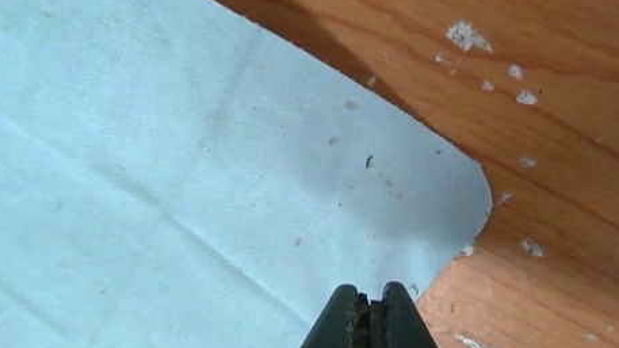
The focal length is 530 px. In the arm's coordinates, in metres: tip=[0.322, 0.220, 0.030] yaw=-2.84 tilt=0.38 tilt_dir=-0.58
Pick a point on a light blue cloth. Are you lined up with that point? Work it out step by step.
Light blue cloth: at (157, 199)
Going straight down, the gripper lands at: (397, 253)
Gap right in the image ≈ -0.059 m
Gap up in the image ≈ 0.008 m
Image right, in the arm's axes = (cos(yaw), sin(yaw)) = (cos(-2.84), sin(-2.84)) = (-0.955, -0.297)
Image up, in the arm's axes = (-sin(yaw), cos(yaw)) = (0.297, -0.955)
Move = gap right · image right + gap up · image up = -0.059 · (-0.955, -0.297) + 0.008 · (0.297, -0.955) = (0.059, 0.010) m
Target = tip + move = (0.322, 0.220) + (0.059, 0.010) = (0.381, 0.230) m
Distance to move = √(0.059² + 0.010²) = 0.060 m
Lined up (within 0.02 m)? 0.060 ≥ 0.02, so no
